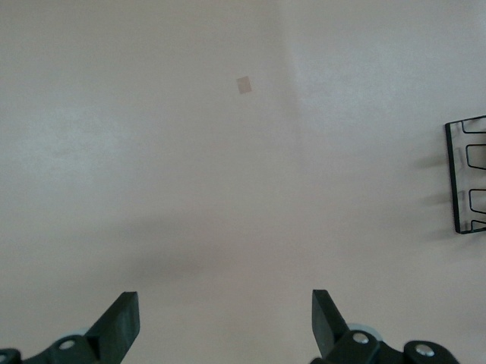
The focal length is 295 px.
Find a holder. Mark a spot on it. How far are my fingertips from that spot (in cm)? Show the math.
Where the fingertips would meet: at (226, 296), depth ≈ 16.4 cm
Holder: at (463, 182), depth ≈ 58.2 cm
Forward = object depth - fingertip depth = 58.2 - 16.4 = 41.8 cm
Right of the fingertips ≈ 44.6 cm
Down from the fingertips ≈ -6.7 cm
Distance = √(forward² + right² + down²) = √(41.8² + 44.6² + (-6.7)²) = 61.5 cm
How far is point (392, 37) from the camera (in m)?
0.55
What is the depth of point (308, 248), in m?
0.60
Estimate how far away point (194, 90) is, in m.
0.57
